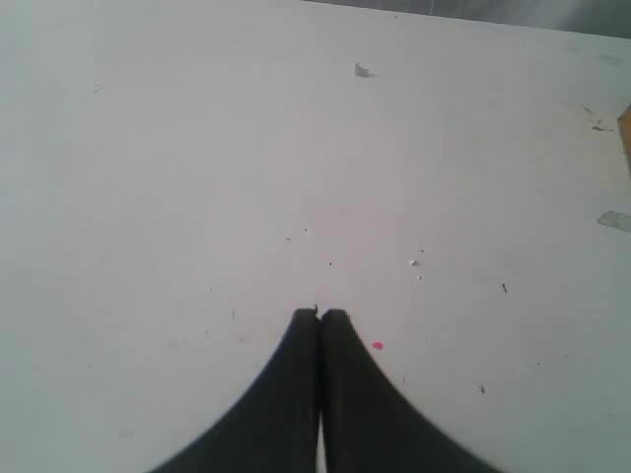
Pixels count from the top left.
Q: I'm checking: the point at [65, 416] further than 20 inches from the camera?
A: no
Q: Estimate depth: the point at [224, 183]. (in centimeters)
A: It's roughly 35.9 centimeters from the lens.
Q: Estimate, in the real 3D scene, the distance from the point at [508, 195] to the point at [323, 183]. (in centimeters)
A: ~14.1 centimeters
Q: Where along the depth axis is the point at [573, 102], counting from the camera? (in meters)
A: Looks like 0.490 meters.
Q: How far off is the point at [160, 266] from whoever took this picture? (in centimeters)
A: 29.4 centimeters from the camera.
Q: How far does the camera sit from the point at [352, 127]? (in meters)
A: That's 0.428 meters.
